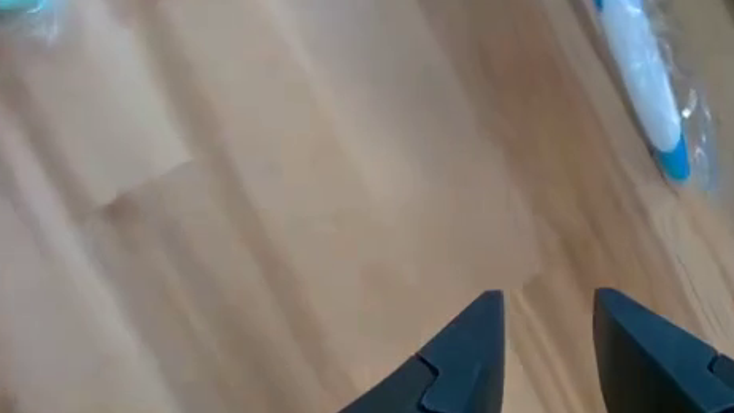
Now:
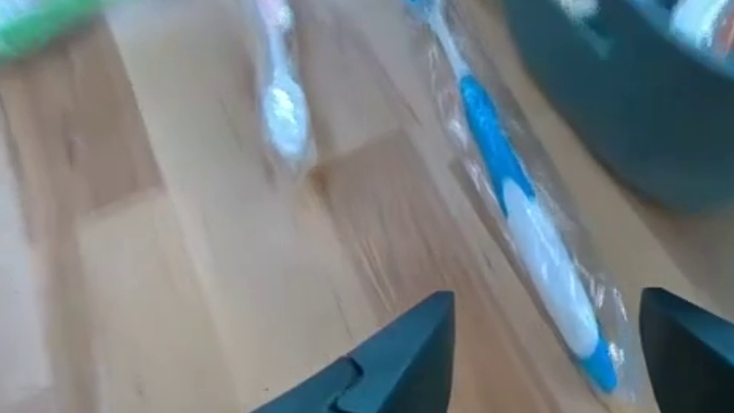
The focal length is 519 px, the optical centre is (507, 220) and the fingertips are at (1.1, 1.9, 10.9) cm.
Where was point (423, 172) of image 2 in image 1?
out of view
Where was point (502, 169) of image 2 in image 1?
out of view
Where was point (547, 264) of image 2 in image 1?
[640, 63]
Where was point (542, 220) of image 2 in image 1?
[640, 20]
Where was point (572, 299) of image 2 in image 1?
[660, 98]
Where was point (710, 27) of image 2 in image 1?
out of view
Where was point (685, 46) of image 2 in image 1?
out of view
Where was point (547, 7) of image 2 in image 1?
out of view
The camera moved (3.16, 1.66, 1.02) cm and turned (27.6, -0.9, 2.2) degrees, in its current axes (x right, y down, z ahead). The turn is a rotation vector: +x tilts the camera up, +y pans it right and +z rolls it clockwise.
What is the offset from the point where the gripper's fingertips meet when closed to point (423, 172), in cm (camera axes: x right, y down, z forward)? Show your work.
Match in image 1: out of view, so can't triangulate
Depth by eye ≈ 17.9 cm
Right of the camera = (x - centre x) · depth / focal length = (423 - 507) · 17.9 / 519 = -2.9 cm
Down from the camera = (y - centre y) · depth / focal length = (172 - 220) · 17.9 / 519 = -1.7 cm
From the fingertips = (right, down, depth) - fingertips = (-2.9, -1.7, 17.9) - (1.1, 1.9, 10.9) = (-4.0, -3.6, 7.0) cm
Would the fingertips close on that exact spot? no
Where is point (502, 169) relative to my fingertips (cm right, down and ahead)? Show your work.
Match in image 1: out of view, so can't triangulate
Depth by eye ≈ 17.2 cm
Right of the camera = (x - centre x) · depth / focal length = (502 - 507) · 17.2 / 519 = -0.2 cm
Down from the camera = (y - centre y) · depth / focal length = (169 - 220) · 17.2 / 519 = -1.7 cm
From the fingertips = (right, down, depth) - fingertips = (-0.2, -1.7, 17.2) - (1.1, 1.9, 10.9) = (-1.3, -3.6, 6.3) cm
Would the fingertips close on that exact spot? no
